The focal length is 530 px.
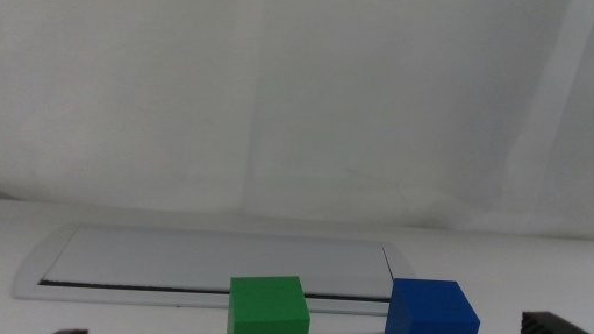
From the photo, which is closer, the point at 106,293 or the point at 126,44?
the point at 106,293

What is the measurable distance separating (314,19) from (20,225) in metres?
0.334

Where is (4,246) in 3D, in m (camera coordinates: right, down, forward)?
(-0.253, 0.068, 0.469)

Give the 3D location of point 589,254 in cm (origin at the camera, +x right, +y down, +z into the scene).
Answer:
(31.6, 9.4, 55.9)

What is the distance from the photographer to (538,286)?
1.619 feet

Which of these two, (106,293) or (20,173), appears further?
(20,173)

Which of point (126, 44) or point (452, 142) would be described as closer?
point (126, 44)

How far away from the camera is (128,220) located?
0.538 metres

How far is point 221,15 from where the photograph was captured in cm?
48.4

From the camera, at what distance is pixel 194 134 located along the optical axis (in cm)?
53.3

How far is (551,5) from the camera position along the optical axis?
1.636ft

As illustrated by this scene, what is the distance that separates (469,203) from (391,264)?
0.458ft

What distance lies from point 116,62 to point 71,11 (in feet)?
0.185

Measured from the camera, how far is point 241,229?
1.773ft

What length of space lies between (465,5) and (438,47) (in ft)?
0.147

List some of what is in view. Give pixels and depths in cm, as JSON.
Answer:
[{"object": "green cube", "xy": [269, 324], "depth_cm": 31.5}, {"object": "blue cube", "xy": [431, 326], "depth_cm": 33.7}]

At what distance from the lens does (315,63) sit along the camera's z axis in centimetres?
50.7

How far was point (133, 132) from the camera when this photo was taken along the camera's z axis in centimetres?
53.1
